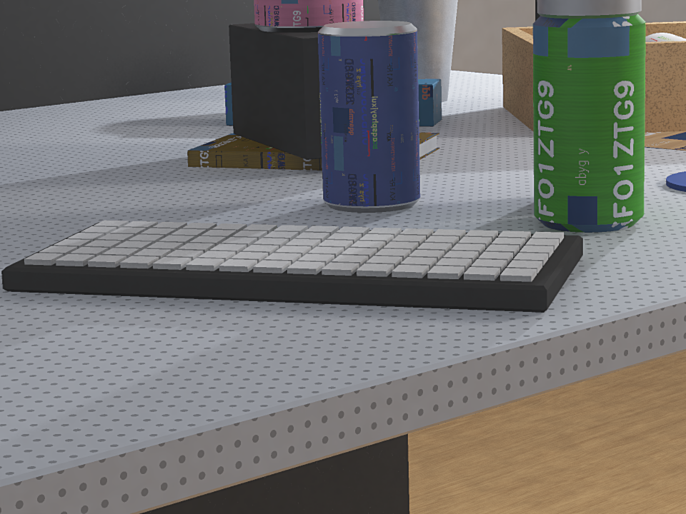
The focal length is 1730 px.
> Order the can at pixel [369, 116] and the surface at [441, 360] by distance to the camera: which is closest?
surface at [441, 360]
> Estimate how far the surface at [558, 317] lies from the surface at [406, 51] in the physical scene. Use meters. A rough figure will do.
0.32
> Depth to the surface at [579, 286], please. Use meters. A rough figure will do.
0.93
